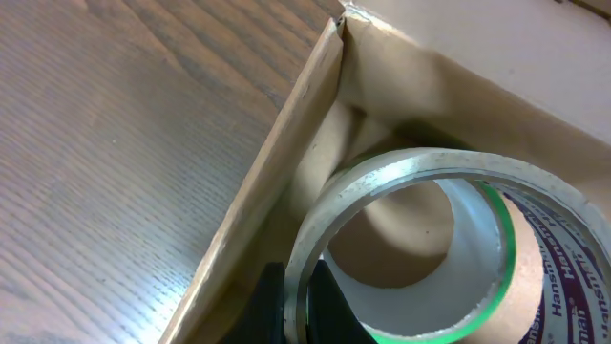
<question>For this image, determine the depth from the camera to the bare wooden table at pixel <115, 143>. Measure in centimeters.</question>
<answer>19.6 cm.</answer>
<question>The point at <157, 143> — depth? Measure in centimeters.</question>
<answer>19.4 cm.</answer>
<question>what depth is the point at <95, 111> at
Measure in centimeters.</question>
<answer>19.6 cm.</answer>
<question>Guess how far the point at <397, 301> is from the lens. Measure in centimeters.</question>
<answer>17.0 cm.</answer>
